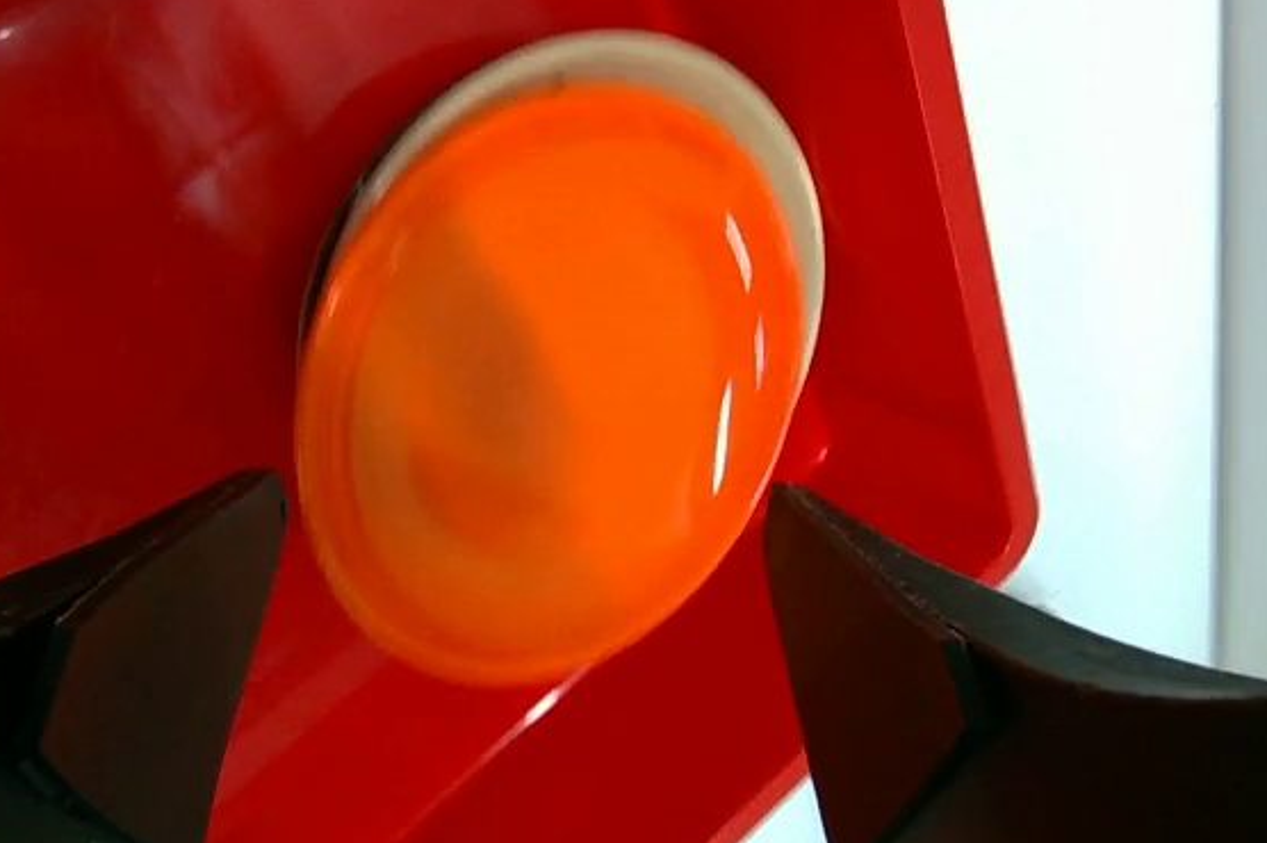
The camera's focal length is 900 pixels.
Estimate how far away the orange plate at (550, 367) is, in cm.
21.0
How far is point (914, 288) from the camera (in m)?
0.24
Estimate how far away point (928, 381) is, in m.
0.26
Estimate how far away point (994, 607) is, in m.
0.09
